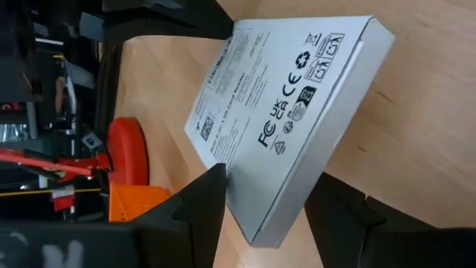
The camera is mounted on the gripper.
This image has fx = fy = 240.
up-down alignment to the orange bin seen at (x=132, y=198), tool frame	0.087 metres down.
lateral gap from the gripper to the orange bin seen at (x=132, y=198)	0.120 metres to the left.
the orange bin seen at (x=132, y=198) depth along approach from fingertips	0.111 metres.
